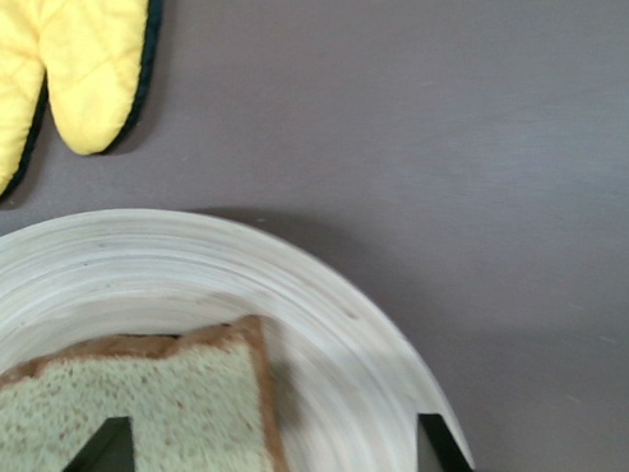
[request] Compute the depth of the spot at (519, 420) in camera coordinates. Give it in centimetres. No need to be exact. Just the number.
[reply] 24
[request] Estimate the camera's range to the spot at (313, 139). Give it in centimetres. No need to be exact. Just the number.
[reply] 24
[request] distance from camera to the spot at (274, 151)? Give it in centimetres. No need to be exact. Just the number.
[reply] 24
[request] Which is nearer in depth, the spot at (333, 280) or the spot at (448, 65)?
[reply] spot at (333, 280)
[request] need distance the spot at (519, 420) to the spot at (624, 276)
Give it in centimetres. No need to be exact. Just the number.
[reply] 9
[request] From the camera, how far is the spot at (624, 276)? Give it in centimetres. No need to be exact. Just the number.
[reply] 24
